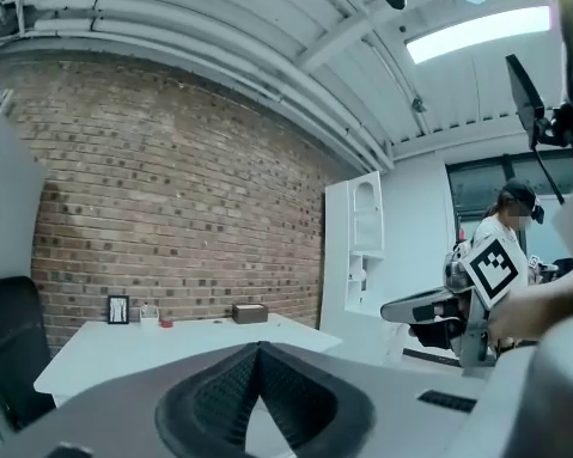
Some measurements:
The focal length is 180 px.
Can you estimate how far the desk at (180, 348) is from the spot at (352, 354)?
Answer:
around 131.1 centimeters
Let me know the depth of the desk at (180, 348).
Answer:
around 52.5 centimeters
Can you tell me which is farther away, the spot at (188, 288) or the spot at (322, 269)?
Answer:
the spot at (322, 269)
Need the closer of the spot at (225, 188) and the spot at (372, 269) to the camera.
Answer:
the spot at (225, 188)
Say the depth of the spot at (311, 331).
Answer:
around 88.8 centimeters
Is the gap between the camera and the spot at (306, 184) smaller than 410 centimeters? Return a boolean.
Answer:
true
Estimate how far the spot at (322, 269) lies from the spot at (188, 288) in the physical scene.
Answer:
around 123.3 centimeters
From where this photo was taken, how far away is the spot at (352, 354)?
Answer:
around 123.3 centimeters
